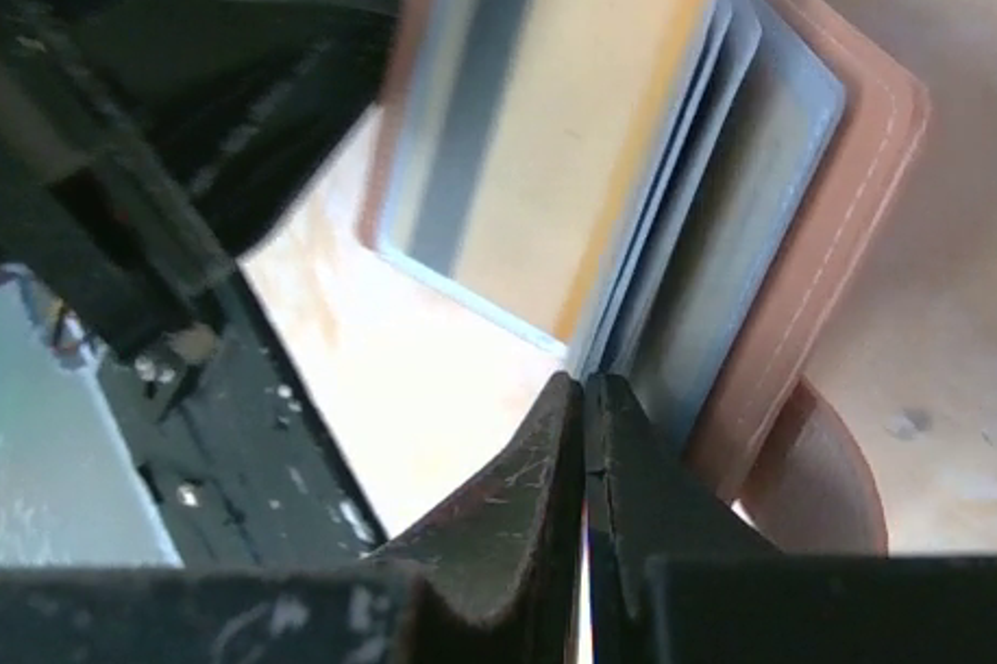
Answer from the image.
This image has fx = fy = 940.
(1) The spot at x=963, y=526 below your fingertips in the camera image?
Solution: yes
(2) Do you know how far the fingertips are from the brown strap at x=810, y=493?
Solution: 37 mm
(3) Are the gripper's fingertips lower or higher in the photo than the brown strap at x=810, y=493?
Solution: higher
